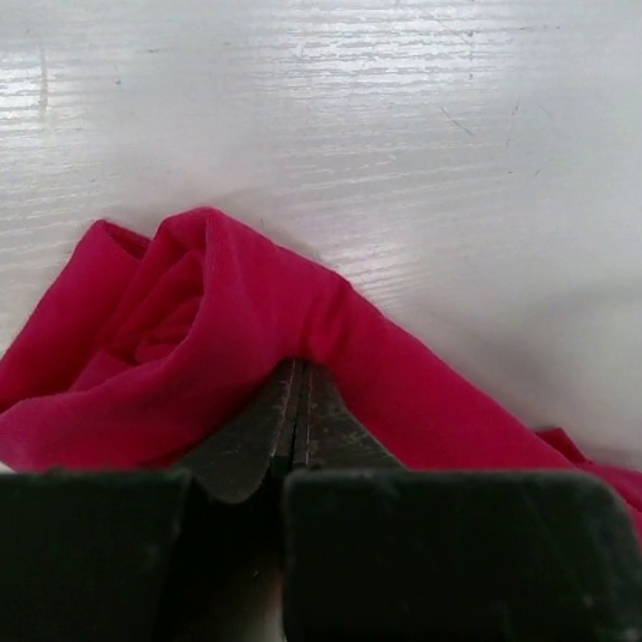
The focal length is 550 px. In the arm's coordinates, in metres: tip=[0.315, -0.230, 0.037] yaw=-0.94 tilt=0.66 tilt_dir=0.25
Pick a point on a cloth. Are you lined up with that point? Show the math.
Cloth: pixel (210, 305)
Where the gripper would land if lowered vertically: (284, 341)
Gap right in the image ≈ -0.023 m
Gap up in the image ≈ 0.022 m
Image right, in the arm's axes = (cos(yaw), sin(yaw)) = (cos(-0.94), sin(-0.94)) = (0.590, -0.808)
Image up, in the arm's axes = (-sin(yaw), cos(yaw)) = (0.808, 0.590)
Move = gap right · image right + gap up · image up = -0.023 · (0.590, -0.808) + 0.022 · (0.808, 0.590) = (0.004, 0.032) m
Goal = tip + move = (0.315, -0.230) + (0.004, 0.032) = (0.319, -0.198) m
Distance to move = √(0.004² + 0.032²) = 0.032 m
Lined up (within 0.02 m)? 0.032 ≥ 0.02, so no
